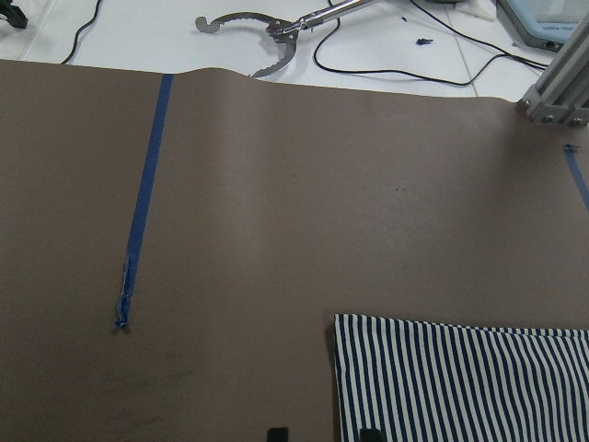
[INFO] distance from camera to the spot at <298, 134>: 16 inches
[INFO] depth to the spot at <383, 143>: 16 inches
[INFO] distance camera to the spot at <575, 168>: 16 inches
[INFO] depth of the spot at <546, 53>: 28 inches
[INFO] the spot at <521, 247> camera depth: 14 inches
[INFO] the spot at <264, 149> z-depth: 15 inches
